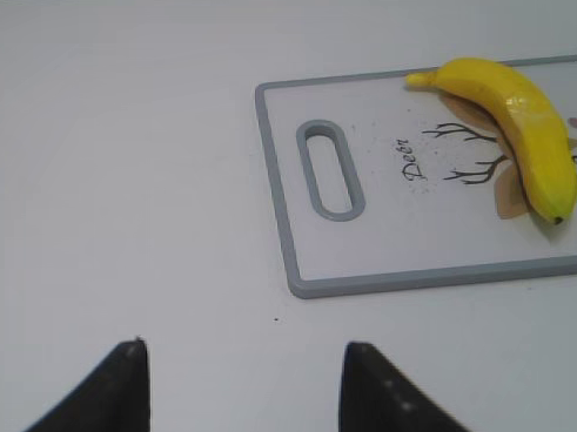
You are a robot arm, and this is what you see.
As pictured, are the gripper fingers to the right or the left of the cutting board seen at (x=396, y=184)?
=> Left
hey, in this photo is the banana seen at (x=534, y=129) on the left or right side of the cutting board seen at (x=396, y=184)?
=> Right
